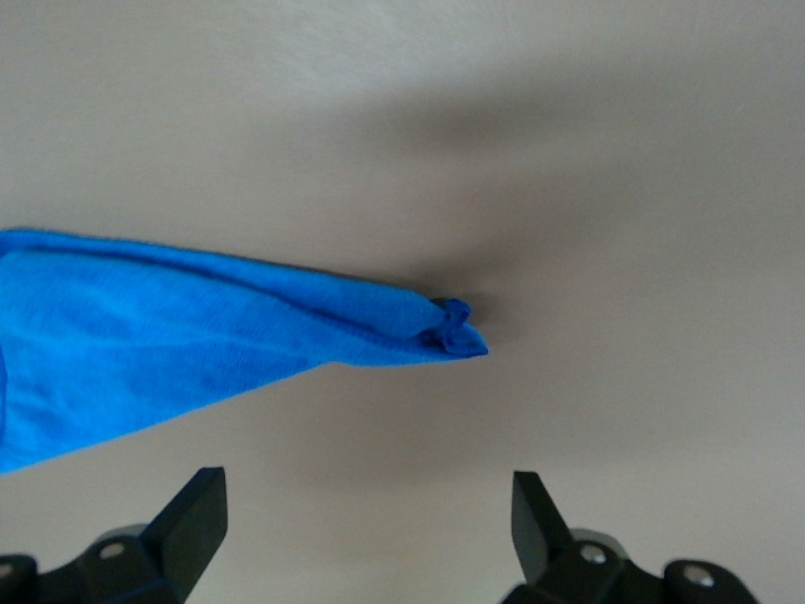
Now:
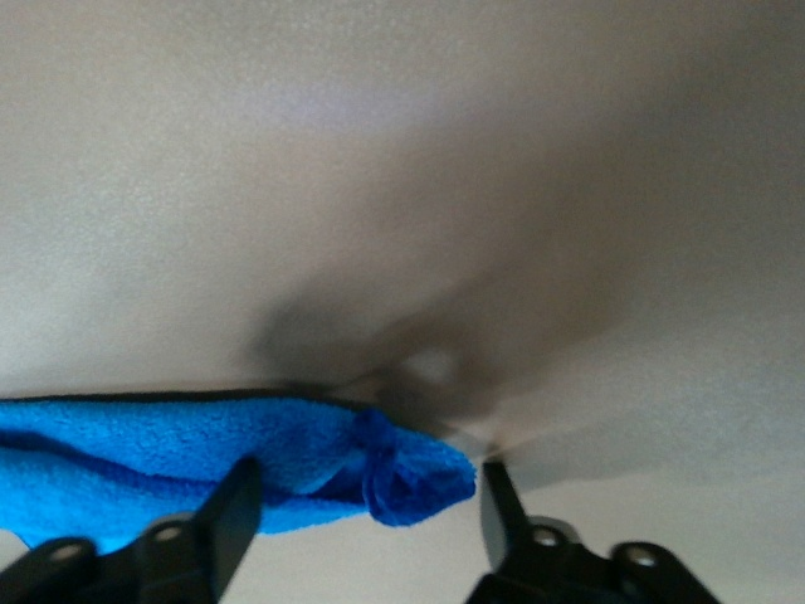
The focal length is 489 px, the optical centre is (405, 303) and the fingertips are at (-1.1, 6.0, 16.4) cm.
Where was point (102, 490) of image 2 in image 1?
[278, 309]
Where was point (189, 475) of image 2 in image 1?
[336, 314]
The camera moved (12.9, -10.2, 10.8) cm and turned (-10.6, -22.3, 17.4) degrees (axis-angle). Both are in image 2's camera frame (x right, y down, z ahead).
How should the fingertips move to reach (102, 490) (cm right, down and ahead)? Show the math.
Same point in image 1: (278, 309)
Lens distortion: small
Without the rotation = (278, 309) rotated by (10.6, 22.3, -17.4) degrees = (462, 227)
Shift in x = 462 − 102 = 360 px
Pixels from centre = 462 − 405 = 57 px
Depth = (focal length × move right − pixels from centre × move ahead) ÷ shift = (489 × 12.9 − 57 × 10.8) ÷ 360 = (6308.1 − 615.6) ÷ 360 = 5692.5 ÷ 360 = 15.8 cm
Right of the camera = (x − centre x) × depth ÷ focal length = (102 − 405) × 15.8 ÷ 489 = -9.8 cm
Down from the camera = (y − centre y) × depth ÷ focal length = (490 − 303) × 15.8 ÷ 489 = 6.0 cm
From the fingertips = (right, down, depth) − fingertips = (-9.8, 6.0, 15.8) − (-1.1, 6.0, 16.4) = (-8.7, 0.0, -0.6) cm
Between the fingers? no
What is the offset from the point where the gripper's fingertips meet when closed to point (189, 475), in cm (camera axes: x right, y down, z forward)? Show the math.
Same point in image 1: (336, 314)
Lens distortion: small
Without the rotation = (336, 314) rotated by (10.6, 22.3, -17.4) degrees = (520, 213)
Shift in x = 520 − 189 = 331 px
Pixels from centre = 520 − 405 = 115 px
Depth = (focal length × move right − pixels from centre × move ahead) ÷ shift = (489 × 12.9 − 115 × 10.8) ÷ 331 = (6308.1 − 1242) ÷ 331 = 5066.1 ÷ 331 = 15.3 cm
Right of the camera = (x − centre x) × depth ÷ focal length = (189 − 405) × 15.3 ÷ 489 = -6.8 cm
Down from the camera = (y − centre y) × depth ÷ focal length = (475 − 303) × 15.3 ÷ 489 = 5.4 cm
From the fingertips = (right, down, depth) − fingertips = (-6.8, 5.4, 15.3) − (-1.1, 6.0, 16.4) = (-5.7, -0.6, -1.1) cm
Between the fingers? no
